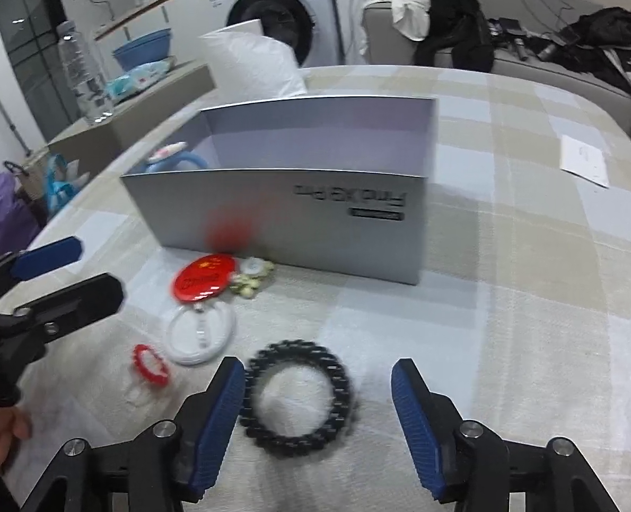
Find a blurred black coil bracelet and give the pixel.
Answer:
[299, 399]

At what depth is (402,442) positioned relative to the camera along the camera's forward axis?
107mm

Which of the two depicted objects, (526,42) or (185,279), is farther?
(526,42)

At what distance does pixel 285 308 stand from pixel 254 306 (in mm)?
17

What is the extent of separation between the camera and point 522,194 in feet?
0.64

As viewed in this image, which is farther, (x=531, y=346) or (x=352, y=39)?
(x=352, y=39)

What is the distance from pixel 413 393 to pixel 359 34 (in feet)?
4.79

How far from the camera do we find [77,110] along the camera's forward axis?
163.1 cm

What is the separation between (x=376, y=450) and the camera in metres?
0.11

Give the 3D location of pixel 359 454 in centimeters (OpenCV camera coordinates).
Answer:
(1.6, 7.5, 10.6)

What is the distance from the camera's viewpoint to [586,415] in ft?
0.30

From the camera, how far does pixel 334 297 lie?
161 millimetres

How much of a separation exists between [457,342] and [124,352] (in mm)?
175

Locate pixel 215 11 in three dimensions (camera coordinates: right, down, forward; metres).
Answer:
(-0.488, -1.209, 1.217)

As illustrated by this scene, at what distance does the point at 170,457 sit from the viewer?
0.197ft

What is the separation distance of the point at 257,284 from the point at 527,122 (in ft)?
1.05

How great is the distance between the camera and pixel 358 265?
0.527 ft

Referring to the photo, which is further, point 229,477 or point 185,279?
point 185,279
